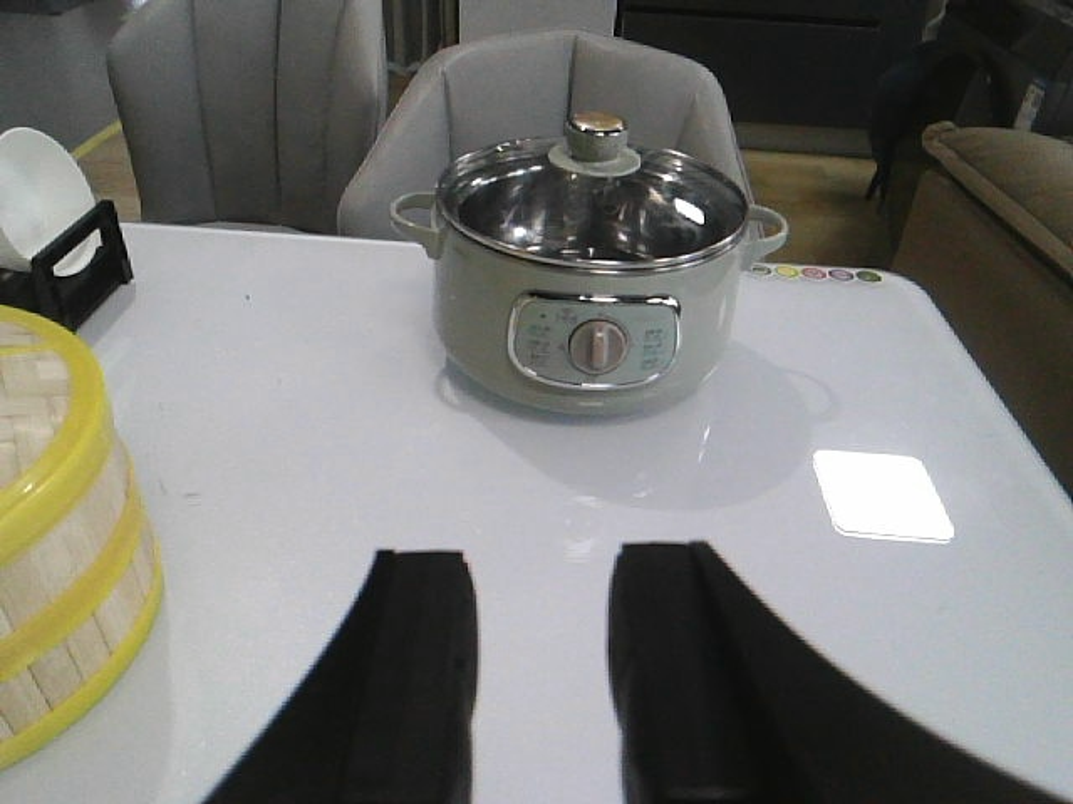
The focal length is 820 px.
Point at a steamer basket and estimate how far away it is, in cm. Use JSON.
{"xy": [79, 561], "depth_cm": 39.5}
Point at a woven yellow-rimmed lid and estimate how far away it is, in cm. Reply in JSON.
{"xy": [36, 501], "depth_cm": 35.7}
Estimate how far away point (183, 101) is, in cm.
139.1
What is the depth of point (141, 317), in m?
0.725
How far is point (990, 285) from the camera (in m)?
1.363
